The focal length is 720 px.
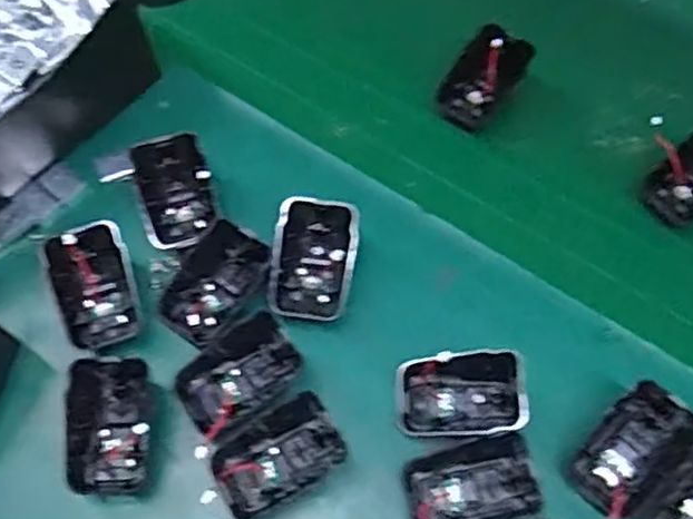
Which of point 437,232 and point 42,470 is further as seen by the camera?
point 437,232

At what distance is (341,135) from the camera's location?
503mm

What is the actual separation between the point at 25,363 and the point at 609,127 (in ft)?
1.352

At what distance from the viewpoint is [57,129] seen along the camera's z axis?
18.18 inches

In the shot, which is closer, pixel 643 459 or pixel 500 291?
pixel 643 459

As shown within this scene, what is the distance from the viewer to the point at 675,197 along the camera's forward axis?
1.534 feet

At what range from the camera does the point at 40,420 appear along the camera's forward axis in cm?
40.9

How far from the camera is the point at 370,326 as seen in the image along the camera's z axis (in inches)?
17.17

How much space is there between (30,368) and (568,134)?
38.0 cm

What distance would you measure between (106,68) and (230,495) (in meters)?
0.266

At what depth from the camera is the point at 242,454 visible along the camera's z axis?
386 mm

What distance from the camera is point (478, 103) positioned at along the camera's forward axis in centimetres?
50.5

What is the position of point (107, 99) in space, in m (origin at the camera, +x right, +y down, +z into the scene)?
(-0.156, -0.105, 0.476)

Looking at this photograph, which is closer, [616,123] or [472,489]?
[472,489]

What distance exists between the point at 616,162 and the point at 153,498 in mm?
365

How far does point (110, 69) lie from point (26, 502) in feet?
0.843

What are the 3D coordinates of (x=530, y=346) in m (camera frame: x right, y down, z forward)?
(0.110, 0.052, 0.426)

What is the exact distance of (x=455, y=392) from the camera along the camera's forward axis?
1.325 ft

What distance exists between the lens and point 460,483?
38.4 cm

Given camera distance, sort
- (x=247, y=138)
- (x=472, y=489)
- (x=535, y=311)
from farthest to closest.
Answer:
1. (x=247, y=138)
2. (x=535, y=311)
3. (x=472, y=489)

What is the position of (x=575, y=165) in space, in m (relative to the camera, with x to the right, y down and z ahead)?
(0.158, -0.065, 0.494)

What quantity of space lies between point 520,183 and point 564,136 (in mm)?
47

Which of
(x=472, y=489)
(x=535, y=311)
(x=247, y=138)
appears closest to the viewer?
(x=472, y=489)
